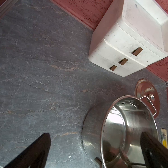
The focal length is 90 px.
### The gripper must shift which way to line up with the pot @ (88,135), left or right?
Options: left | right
left

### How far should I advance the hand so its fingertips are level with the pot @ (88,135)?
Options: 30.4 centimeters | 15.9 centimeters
15.9 centimeters

